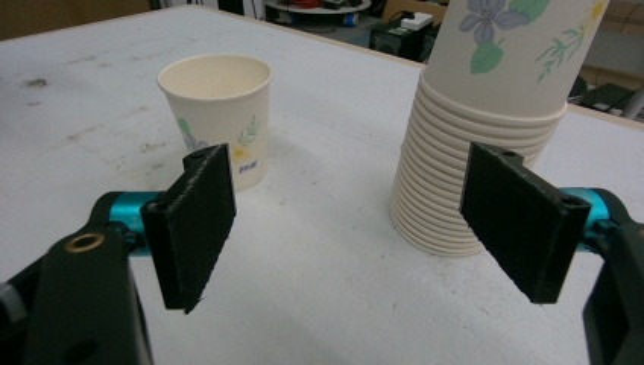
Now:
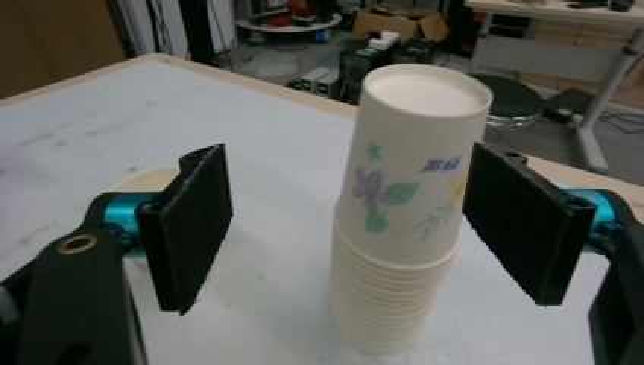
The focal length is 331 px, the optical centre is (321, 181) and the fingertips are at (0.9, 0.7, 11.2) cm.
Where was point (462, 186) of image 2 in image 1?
[600, 8]
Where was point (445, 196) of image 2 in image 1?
[580, 15]
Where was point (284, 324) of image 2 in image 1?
[342, 224]
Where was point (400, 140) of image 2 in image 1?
out of view
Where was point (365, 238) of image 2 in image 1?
[467, 84]
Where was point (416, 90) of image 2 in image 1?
out of view
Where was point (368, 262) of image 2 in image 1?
[466, 116]
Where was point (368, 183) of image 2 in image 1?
[485, 5]
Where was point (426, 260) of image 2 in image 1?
[536, 112]
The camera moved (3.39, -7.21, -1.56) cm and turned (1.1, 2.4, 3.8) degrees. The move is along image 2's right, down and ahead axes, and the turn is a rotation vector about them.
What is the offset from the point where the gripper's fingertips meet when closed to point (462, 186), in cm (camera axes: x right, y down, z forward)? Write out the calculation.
Match in image 1: (600, 8)
Lens distortion: small
With the camera's turn undone = (600, 8) rotated by (-1.1, -2.4, -3.8) degrees = (563, 5)
Parallax in y = 5 - 186 = -181 px
Pixels from centre = 5 - 181 = -176 px
Depth = (focal length × move down - pixels from centre × move ahead) / parallax = (331 × (-7.21) - (-176) × (-1.56)) / (-181) = (-2386.51 - 274.56) / (-181) = -2661.07 / (-181) = 14.7 cm
Right of the camera = (x - centre x) × depth / focal length = (462 - 321) × 14.7 / 331 = 6.3 cm
Down from the camera = (y - centre y) × depth / focal length = (186 - 181) × 14.7 / 331 = 0.2 cm
From the fingertips = (right, down, depth) - fingertips = (6.3, 0.2, 14.7) - (0.9, 0.7, 11.2) = (5.4, -0.5, 3.5) cm
Is that point where the fingertips would close? no
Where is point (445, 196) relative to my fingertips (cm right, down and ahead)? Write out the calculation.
Match in image 1: (580, 15)
Lens distortion: small
With the camera's turn undone = (580, 15) rotated by (-1.1, -2.4, -3.8) degrees = (545, 12)
Parallax in y = 12 - 196 = -184 px
Pixels from centre = 12 - 181 = -169 px
Depth = (focal length × move down - pixels from centre × move ahead) / parallax = (331 × (-7.21) - (-169) × (-1.56)) / (-184) = (-2386.51 - 263.64) / (-184) = -2650.15 / (-184) = 14.4 cm
Right of the camera = (x - centre x) × depth / focal length = (445 - 321) × 14.4 / 331 = 5.4 cm
Down from the camera = (y - centre y) × depth / focal length = (196 - 181) × 14.4 / 331 = 0.7 cm
From the fingertips = (right, down, depth) - fingertips = (5.4, 0.7, 14.4) - (0.9, 0.7, 11.2) = (4.5, 0.0, 3.2) cm
Is that point where the fingertips would close? no
